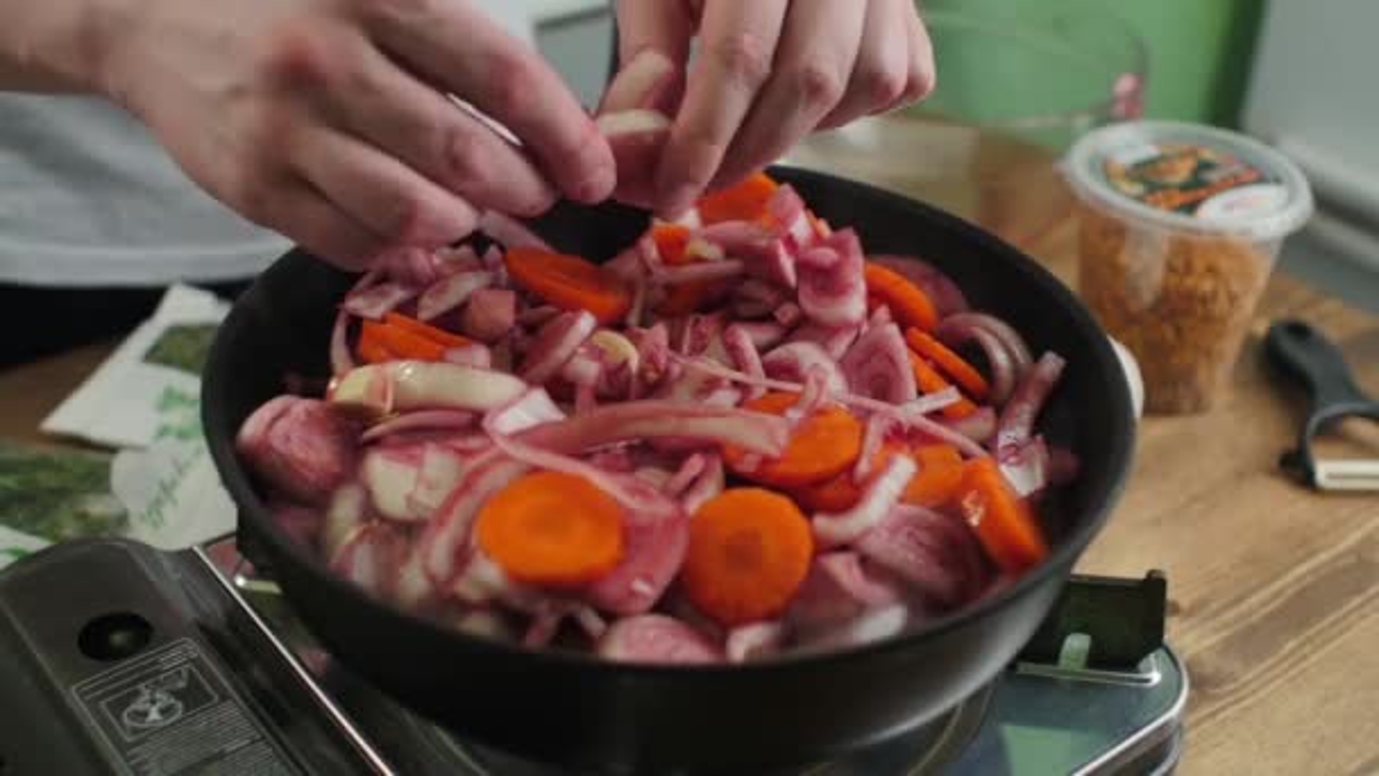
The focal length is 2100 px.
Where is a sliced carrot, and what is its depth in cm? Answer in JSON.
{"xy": [552, 529], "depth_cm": 54.6}
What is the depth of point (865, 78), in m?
0.623
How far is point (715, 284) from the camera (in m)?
0.655
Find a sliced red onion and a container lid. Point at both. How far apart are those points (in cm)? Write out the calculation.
Sliced red onion: pixel (661, 427), depth ≈ 58.0 cm
Container lid: pixel (1189, 180), depth ≈ 84.0 cm
Difference across the image ≈ 22.8 cm
Depth difference = 84.0 - 58.0 = 26.0 cm
Straight-line distance = sqrt(difference across the image^2 + depth difference^2) = sqrt(22.8^2 + 26.0^2) = 34.6 cm
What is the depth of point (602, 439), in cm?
57.9
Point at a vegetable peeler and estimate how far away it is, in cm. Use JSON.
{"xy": [1325, 405], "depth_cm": 80.1}
